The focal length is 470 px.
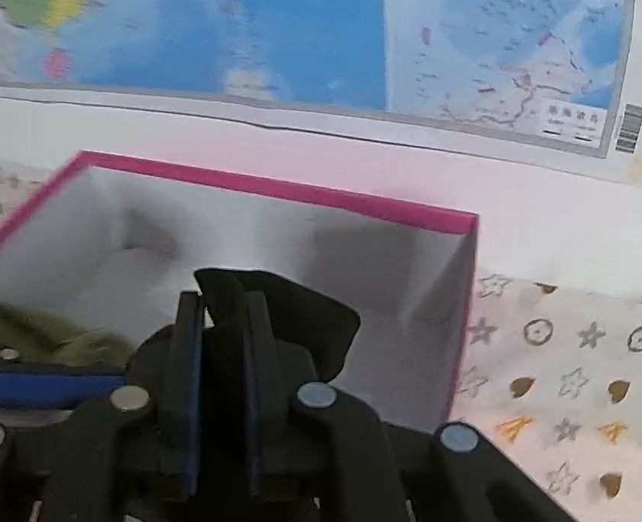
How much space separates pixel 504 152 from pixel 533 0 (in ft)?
0.29

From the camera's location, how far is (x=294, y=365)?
10.0 cm

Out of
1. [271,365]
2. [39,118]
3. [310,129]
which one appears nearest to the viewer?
[271,365]

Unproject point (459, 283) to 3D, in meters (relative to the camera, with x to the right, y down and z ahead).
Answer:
(0.083, 0.015, 0.271)

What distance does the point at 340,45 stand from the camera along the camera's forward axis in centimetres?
23.6

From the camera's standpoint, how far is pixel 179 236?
1.160 feet

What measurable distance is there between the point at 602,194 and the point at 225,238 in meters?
0.26

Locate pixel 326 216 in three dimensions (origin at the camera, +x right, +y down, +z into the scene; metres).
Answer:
(0.003, -0.027, 0.282)

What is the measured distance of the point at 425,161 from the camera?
0.887 ft

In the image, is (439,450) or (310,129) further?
(310,129)

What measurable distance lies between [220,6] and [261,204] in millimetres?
126

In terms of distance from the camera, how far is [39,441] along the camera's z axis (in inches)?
2.60

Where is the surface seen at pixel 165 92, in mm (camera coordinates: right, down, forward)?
(-108, -119, 301)

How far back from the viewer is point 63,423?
6.9cm

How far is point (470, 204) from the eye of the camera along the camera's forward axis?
278 millimetres

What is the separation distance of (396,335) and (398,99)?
0.513 ft

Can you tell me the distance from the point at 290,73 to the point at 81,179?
0.19 metres

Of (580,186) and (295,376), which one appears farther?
(580,186)

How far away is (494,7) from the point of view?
0.19m

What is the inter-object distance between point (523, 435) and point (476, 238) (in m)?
0.14

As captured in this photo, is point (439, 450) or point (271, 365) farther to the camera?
point (271, 365)

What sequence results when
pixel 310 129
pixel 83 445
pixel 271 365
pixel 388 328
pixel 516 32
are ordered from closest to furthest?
pixel 83 445 < pixel 271 365 < pixel 516 32 < pixel 310 129 < pixel 388 328

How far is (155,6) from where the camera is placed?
253 mm
